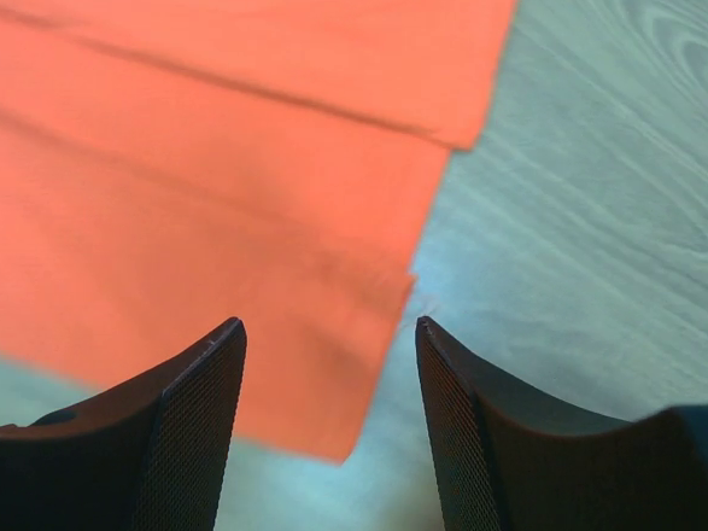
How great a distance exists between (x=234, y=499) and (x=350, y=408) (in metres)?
0.07

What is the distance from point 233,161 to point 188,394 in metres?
0.15

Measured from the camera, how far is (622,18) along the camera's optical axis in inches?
9.26

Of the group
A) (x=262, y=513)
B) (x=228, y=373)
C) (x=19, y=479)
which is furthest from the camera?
(x=262, y=513)

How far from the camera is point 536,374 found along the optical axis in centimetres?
24.6

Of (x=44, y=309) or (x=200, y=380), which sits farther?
(x=44, y=309)

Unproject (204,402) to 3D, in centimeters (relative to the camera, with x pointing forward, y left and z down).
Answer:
(10.6, 3.4, 3.1)

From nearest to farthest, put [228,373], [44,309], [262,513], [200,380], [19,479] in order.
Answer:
[19,479]
[200,380]
[228,373]
[44,309]
[262,513]

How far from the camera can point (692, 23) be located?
0.784 feet

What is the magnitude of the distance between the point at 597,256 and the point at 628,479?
227 mm

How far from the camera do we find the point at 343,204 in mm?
228

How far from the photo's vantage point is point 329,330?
0.23 metres

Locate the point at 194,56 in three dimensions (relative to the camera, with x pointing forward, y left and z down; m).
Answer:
(0.216, 0.073, -0.096)

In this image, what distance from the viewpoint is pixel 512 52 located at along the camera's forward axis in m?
0.23

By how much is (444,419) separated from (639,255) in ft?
0.64

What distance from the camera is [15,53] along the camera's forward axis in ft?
0.68

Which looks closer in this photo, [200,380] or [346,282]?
[200,380]

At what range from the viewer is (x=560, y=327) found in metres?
0.24

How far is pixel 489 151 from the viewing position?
0.767ft

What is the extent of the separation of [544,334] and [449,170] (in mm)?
98

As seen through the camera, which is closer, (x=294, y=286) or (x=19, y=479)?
(x=19, y=479)

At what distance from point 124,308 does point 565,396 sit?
0.23 metres

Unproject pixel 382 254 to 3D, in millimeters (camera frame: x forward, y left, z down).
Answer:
(232, -14, -6)
